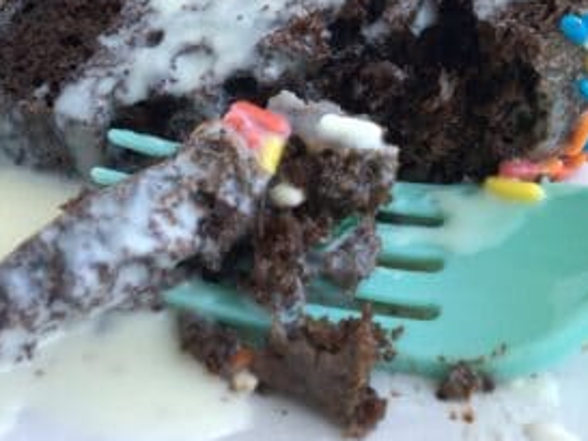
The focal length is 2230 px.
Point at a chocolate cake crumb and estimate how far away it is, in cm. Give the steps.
Position in the image: (302, 364)
Edge pixels: (179, 336), (386, 401)
Size in pixels = √((386 - 179)² + (401 - 336)²) = 217 px
True size ≈ 2.4 cm
Distance = focal length × true size / size in pixels = 2230 × 2.4 / 217 = 24.7 cm
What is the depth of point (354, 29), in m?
0.294
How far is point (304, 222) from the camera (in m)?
0.263
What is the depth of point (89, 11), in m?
0.306
